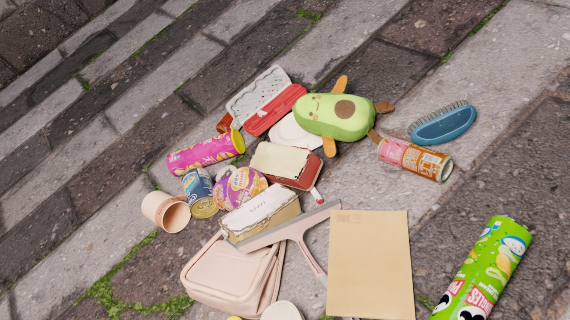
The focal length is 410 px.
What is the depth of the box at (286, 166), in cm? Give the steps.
Edge pixels: (253, 155), (319, 174)
True size across the view ≈ 16.1 cm
Apparent size = √((319 − 253)² + (174 − 155)²) = 69 px
Depth = focal length × true size / apparent size = 410 × 16.1 / 69 = 95.7 cm
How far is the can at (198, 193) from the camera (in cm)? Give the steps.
Edge pixels: (193, 168), (207, 217)
True size across the view ≈ 12.8 cm
Apparent size = √((207 − 193)² + (217 − 168)²) = 51 px
Depth = focal length × true size / apparent size = 410 × 12.8 / 51 = 102.9 cm
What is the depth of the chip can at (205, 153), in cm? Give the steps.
Edge pixels: (167, 166), (243, 138)
True size across the view ≈ 22.2 cm
Apparent size = √((243 − 167)² + (166 − 138)²) = 81 px
Depth = focal length × true size / apparent size = 410 × 22.2 / 81 = 112.4 cm
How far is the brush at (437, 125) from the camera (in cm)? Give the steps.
Edge pixels: (411, 140), (475, 109)
True size across the view ≈ 15.0 cm
Apparent size = √((475 − 411)² + (140 − 109)²) = 71 px
Depth = focal length × true size / apparent size = 410 × 15.0 / 71 = 86.6 cm
